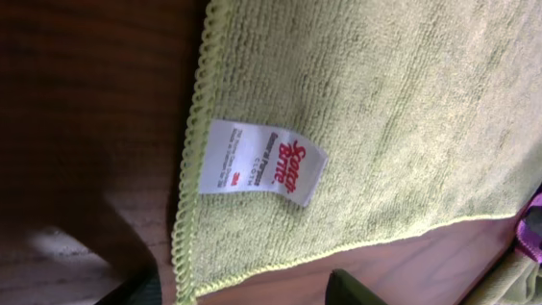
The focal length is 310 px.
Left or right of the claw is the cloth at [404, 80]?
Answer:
right
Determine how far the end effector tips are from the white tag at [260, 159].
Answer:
0.039 meters
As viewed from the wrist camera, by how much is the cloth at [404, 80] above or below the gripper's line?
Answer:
up: 0.052 meters
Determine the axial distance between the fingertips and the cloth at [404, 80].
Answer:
0.051 meters
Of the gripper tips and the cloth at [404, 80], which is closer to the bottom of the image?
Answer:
the gripper tips
